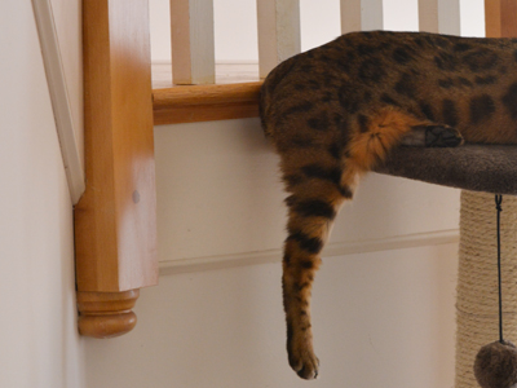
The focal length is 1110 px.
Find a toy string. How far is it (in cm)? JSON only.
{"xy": [498, 270], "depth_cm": 132.5}
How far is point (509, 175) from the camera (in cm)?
106.8
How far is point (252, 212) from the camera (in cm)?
139.7
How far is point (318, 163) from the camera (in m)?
1.208
